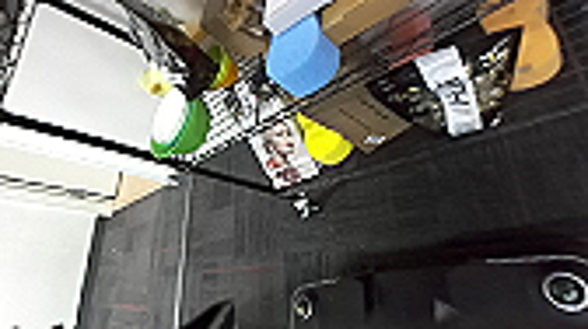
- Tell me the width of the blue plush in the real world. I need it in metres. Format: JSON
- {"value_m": 0.095}
